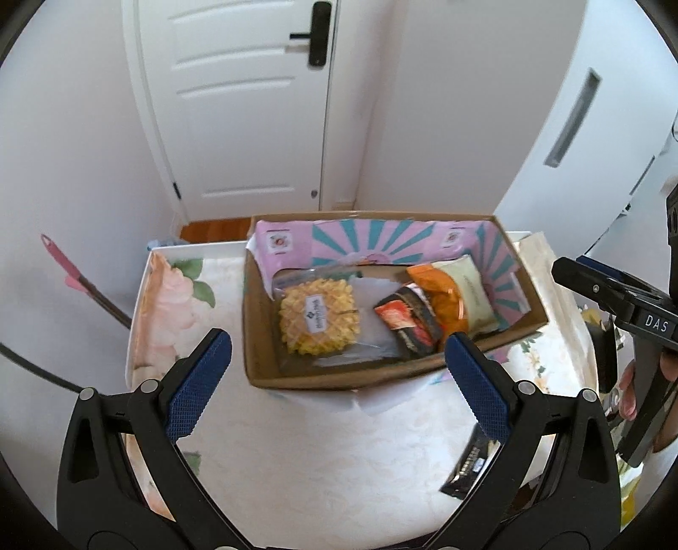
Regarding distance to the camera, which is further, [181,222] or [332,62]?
[181,222]

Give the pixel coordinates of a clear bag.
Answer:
(318, 317)

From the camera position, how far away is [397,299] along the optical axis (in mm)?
279

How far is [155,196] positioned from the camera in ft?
3.066

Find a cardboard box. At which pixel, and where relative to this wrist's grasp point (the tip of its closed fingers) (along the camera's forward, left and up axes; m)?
(339, 379), offset (0.045, -0.001, -0.053)

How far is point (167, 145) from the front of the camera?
33.73 inches

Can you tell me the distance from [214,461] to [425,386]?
0.754 feet

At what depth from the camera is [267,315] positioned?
253 mm

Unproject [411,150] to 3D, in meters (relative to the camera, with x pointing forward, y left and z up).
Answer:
(0.686, -0.209, 0.312)

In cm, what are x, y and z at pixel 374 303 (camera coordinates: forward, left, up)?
(28.2, -3.9, -4.9)

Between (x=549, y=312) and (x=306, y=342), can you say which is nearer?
(x=306, y=342)

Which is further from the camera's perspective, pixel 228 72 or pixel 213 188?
pixel 213 188

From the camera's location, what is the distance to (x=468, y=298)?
284 mm

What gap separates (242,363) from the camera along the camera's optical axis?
0.858ft

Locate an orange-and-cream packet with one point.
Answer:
(458,296)

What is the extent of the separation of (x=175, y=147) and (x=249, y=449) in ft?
3.699

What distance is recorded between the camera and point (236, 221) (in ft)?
4.286

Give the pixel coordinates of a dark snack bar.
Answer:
(466,470)

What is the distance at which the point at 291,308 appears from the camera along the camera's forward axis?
0.265 m

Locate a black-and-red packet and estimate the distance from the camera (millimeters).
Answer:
[407,326], 257 millimeters

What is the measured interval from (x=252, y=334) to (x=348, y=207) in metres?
1.279

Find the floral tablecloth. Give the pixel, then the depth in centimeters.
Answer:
(297,444), 21.6 centimeters

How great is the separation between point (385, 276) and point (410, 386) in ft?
0.566
